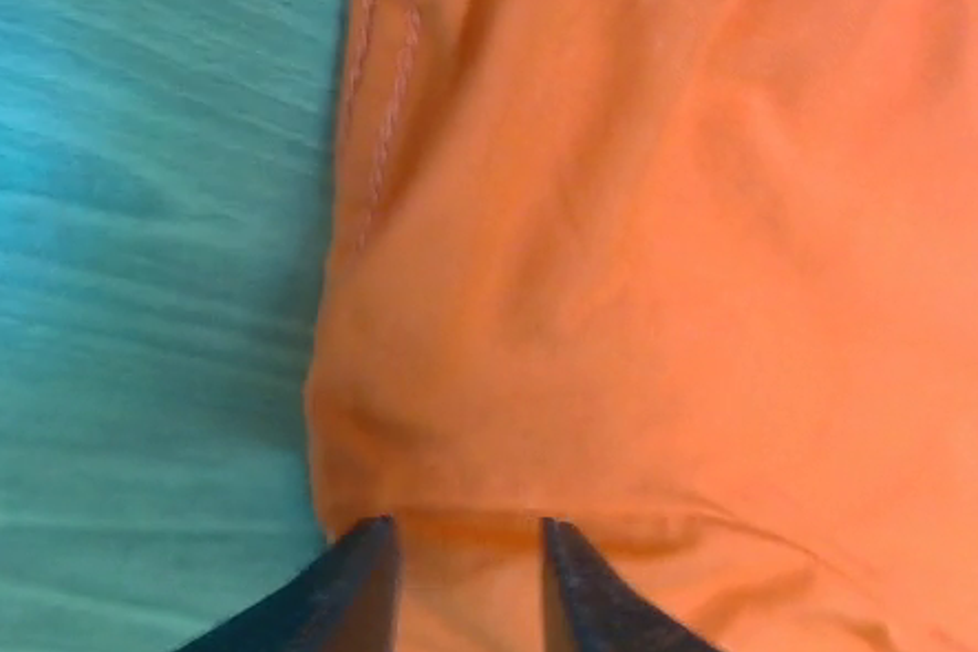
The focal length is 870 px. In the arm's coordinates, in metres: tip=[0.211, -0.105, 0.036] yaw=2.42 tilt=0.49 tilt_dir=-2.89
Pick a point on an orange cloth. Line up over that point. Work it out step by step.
Orange cloth: pixel (767, 253)
Going straight down, the gripper lands at: (442, 484)
Gap right in the picture ≈ 0.065 m
Gap up in the picture ≈ 0.038 m
Picture right, in the arm's axes = (cos(yaw), sin(yaw)) = (cos(2.42), sin(2.42)) = (-0.751, 0.661)
Picture up, in the arm's axes = (-sin(yaw), cos(yaw)) = (-0.661, -0.751)
Move = gap right · picture right + gap up · picture up = 0.065 · (-0.751, 0.661) + 0.038 · (-0.661, -0.751) = (-0.074, 0.014) m
Goal = tip + move = (0.211, -0.105) + (-0.074, 0.014) = (0.137, -0.091) m
Distance to move = √((-0.074)² + 0.014²) = 0.075 m
Lined up already (within 0.02 m)? 0.075 ≥ 0.02, so no
